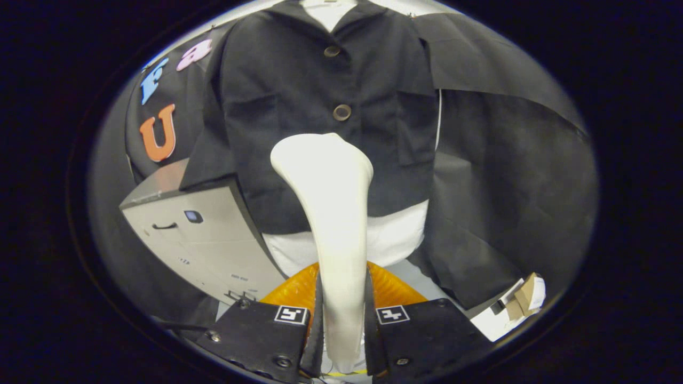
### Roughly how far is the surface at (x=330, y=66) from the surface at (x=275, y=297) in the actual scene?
0.307 meters

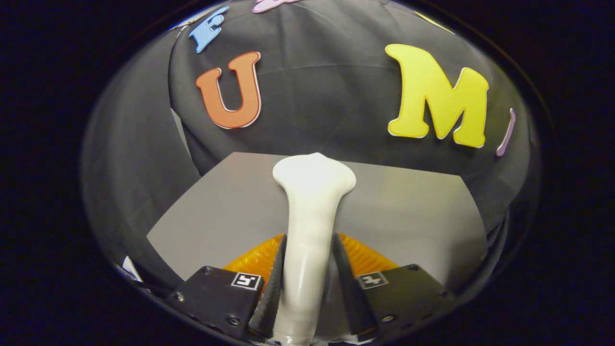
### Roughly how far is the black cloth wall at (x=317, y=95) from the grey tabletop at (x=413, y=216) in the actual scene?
0.371 meters

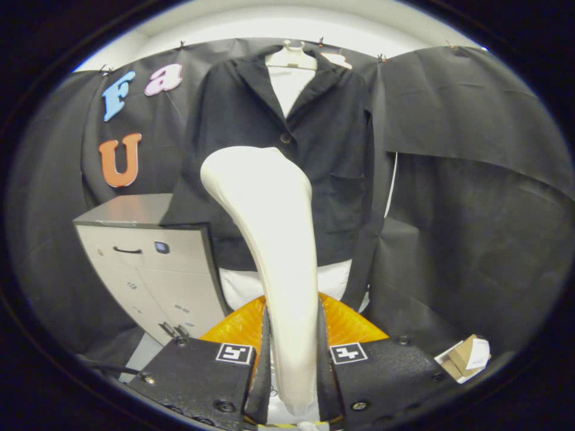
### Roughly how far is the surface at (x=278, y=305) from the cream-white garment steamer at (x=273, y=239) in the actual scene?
0.047 meters

